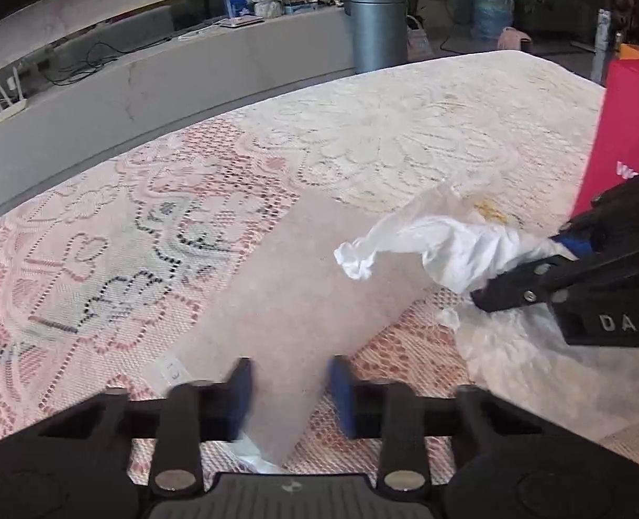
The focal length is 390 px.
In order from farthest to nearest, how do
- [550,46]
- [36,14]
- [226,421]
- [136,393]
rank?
[550,46], [36,14], [136,393], [226,421]

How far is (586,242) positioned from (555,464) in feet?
0.479

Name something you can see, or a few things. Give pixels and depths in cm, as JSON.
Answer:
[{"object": "flat pale pink packet", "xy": [300, 290], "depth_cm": 20.2}]

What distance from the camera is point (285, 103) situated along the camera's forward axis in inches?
15.36

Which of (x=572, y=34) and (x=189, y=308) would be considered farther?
(x=572, y=34)

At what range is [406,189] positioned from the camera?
265 millimetres

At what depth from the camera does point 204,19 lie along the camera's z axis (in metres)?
1.448

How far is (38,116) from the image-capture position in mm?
1081

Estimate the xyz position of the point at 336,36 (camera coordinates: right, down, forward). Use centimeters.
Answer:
(9.0, -98.9, 153.0)

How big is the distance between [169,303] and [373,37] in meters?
1.589

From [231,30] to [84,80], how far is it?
599 millimetres

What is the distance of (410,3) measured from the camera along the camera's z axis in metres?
1.645

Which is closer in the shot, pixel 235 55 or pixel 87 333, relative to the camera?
pixel 87 333

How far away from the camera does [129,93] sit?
124.2 cm

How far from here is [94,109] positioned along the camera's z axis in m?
1.200

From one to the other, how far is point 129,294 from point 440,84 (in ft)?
1.301

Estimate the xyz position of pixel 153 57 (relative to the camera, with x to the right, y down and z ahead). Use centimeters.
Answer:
(-60.0, -75.7, 121.3)

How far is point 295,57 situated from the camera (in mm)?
1505
